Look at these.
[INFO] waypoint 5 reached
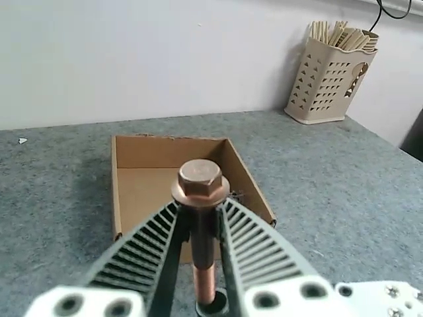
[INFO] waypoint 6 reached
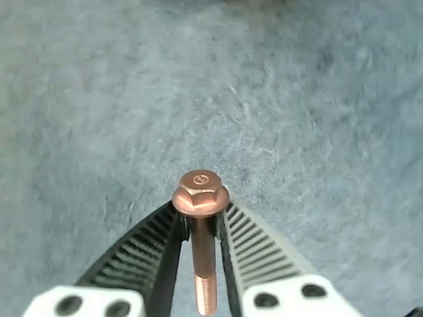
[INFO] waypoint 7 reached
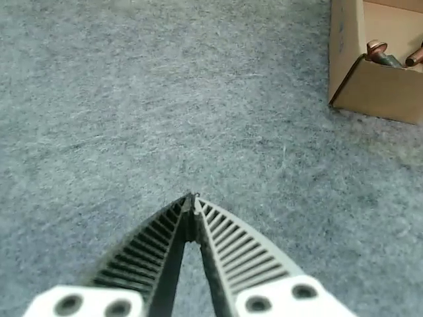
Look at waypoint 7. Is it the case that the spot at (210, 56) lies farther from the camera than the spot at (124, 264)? yep
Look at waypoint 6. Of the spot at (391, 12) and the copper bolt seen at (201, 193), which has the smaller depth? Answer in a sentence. The copper bolt seen at (201, 193) is closer to the camera.
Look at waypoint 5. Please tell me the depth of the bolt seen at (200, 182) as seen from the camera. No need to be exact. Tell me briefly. About 4 inches from the camera.
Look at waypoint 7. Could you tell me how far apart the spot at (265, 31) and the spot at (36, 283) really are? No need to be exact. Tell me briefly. Roughly 10 inches in a straight line.
